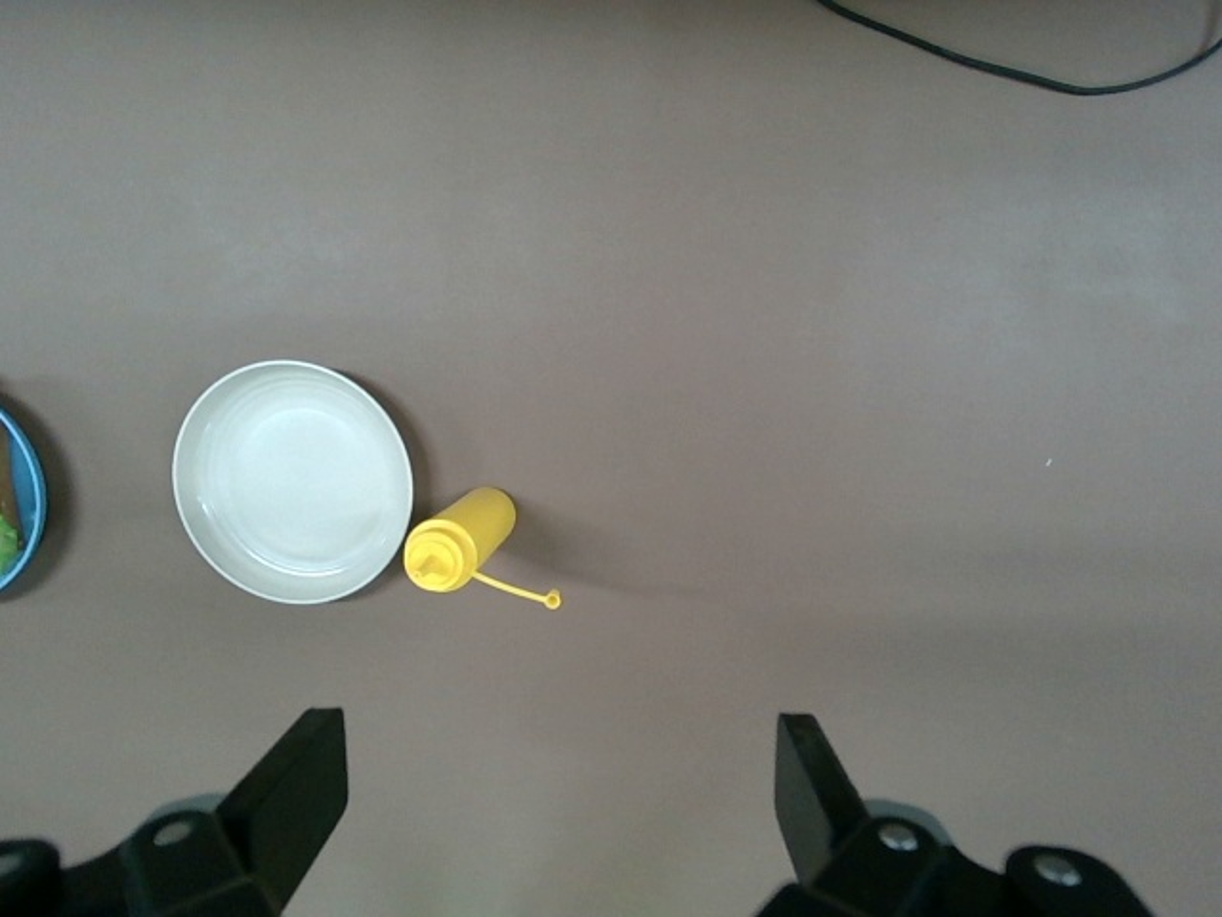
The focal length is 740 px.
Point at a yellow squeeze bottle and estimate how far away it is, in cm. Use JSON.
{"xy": [447, 549], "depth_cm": 45.8}
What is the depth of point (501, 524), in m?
0.54
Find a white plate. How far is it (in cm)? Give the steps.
Location: (291, 459)
Edge pixels: (293, 362), (293, 602)
Size in pixels = 602 - 362 = 240 px
Physical size ≈ 19.6 cm
Depth = focal length · physical size / size in pixels = 740 · 19.6 / 240 = 60.4 cm
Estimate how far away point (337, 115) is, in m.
0.57
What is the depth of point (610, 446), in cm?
59.2
